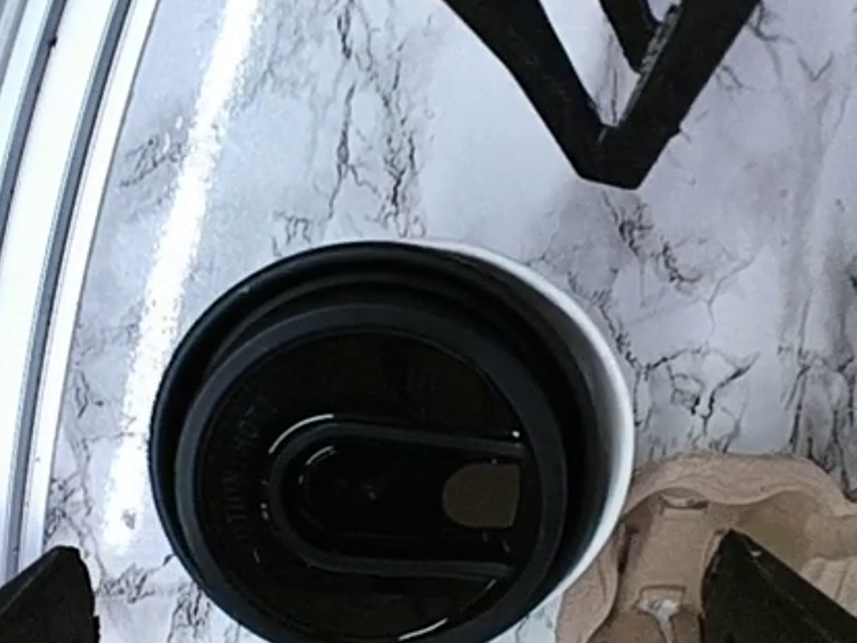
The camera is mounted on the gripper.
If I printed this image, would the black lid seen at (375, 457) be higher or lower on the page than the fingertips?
higher
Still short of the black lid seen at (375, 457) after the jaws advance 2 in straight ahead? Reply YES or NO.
NO
